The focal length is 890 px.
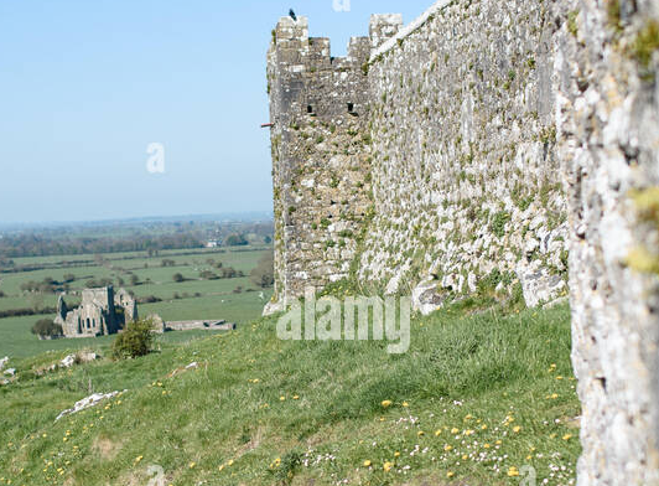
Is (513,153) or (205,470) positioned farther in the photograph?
(513,153)

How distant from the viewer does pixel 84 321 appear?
2651 inches

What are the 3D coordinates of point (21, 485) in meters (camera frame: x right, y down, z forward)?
(-5.28, 4.16, 14.84)

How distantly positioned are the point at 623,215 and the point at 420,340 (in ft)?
37.6

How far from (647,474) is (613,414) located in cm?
56

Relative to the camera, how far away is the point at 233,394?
14699 mm

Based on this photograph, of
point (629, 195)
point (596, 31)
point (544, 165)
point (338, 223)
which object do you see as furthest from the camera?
point (338, 223)

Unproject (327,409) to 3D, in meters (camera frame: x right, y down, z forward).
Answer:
(-0.02, 2.30, 12.01)

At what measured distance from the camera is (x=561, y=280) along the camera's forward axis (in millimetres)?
14052

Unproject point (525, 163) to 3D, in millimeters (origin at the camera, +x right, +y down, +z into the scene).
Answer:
(3485, -1362, 16022)

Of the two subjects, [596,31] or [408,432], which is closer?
[596,31]

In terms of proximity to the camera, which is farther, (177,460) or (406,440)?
(177,460)

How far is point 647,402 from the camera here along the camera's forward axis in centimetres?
311

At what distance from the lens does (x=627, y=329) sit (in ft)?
11.0

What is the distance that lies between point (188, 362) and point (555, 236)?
10.0 meters

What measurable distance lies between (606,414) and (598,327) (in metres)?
0.38

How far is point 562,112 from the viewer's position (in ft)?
14.7

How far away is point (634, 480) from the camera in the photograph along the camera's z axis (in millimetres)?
3213

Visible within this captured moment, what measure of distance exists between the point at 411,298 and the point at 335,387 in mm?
6375

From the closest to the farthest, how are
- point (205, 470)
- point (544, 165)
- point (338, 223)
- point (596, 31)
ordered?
point (596, 31)
point (205, 470)
point (544, 165)
point (338, 223)

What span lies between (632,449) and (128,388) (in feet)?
56.5

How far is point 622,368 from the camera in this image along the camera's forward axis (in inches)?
134

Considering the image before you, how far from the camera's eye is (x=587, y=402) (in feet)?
13.9
